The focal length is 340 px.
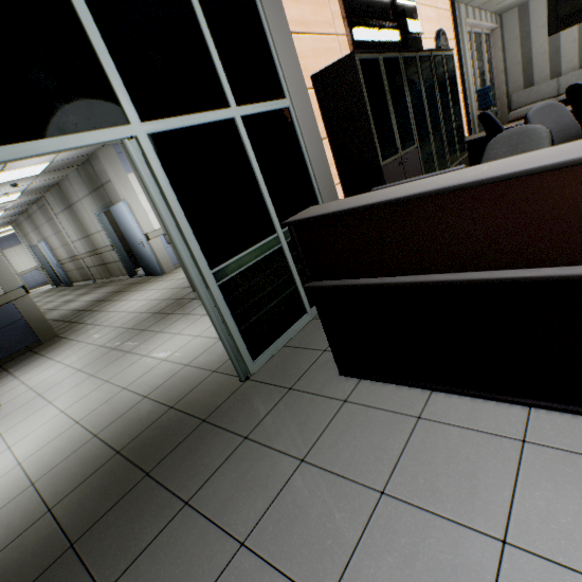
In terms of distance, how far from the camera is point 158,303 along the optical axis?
6567 millimetres

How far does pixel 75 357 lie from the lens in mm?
5228

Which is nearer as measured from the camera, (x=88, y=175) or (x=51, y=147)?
(x=51, y=147)

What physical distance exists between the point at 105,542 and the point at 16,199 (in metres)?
12.2

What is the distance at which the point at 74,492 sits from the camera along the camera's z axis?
233 cm

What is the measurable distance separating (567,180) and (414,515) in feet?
4.78

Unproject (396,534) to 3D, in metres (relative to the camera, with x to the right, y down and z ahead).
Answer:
(0.44, 1.02, 1.37)

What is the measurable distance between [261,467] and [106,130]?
88.5 inches

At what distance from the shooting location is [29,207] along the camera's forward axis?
1321 cm

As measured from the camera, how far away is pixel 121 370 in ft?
13.4

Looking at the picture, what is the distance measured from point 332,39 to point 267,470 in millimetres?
4438

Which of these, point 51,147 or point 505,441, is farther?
point 51,147

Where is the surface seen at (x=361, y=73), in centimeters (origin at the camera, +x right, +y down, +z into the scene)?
(68, -209, 334)

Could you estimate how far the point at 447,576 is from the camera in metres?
1.18

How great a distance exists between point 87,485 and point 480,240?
2.91 meters

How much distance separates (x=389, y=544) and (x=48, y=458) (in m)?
2.91

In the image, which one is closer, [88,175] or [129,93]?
[129,93]

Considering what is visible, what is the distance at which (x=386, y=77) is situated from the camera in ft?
12.3

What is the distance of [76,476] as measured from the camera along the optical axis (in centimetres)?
249

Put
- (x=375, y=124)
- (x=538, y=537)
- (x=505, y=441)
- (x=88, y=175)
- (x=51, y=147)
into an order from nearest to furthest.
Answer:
(x=538, y=537)
(x=505, y=441)
(x=51, y=147)
(x=375, y=124)
(x=88, y=175)

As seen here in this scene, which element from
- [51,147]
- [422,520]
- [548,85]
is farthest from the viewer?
[548,85]

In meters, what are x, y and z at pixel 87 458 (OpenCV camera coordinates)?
(-1.60, 1.33, 2.65)

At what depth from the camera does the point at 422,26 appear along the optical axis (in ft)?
19.5
